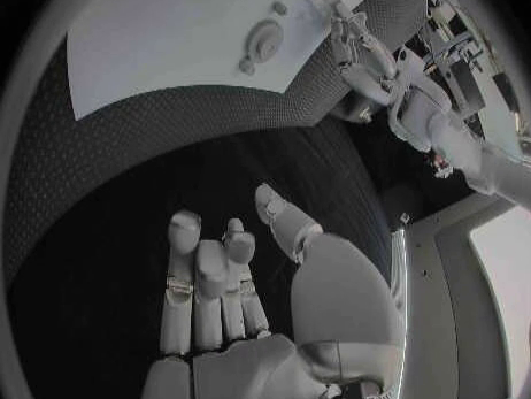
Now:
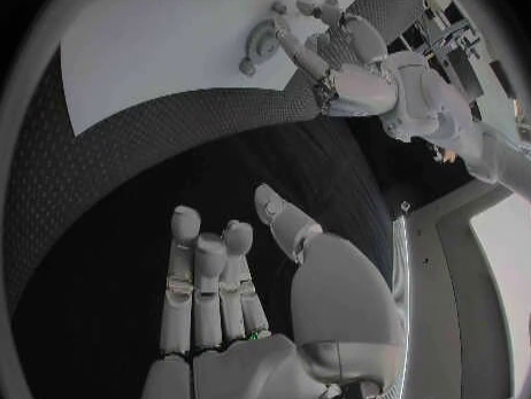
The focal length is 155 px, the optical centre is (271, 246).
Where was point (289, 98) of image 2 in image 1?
[289, 101]
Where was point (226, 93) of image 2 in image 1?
[226, 91]
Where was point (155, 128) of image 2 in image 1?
[155, 120]
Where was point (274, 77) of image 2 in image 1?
[274, 78]
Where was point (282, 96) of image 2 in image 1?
[282, 98]
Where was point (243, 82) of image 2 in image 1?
[242, 81]
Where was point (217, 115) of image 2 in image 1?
[217, 113]
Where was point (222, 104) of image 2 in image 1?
[222, 101]
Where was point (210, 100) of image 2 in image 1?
[210, 97]
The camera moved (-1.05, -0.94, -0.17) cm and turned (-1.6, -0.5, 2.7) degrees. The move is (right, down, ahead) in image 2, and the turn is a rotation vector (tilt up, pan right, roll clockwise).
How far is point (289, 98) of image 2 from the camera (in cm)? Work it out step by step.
In image 1: (289, 101)
Lens distortion: too large to triangulate
Depth by eye: about 36.7 cm
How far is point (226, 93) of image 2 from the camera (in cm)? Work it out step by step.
In image 1: (226, 91)
Lens distortion: too large to triangulate
Depth by eye: about 21.1 cm
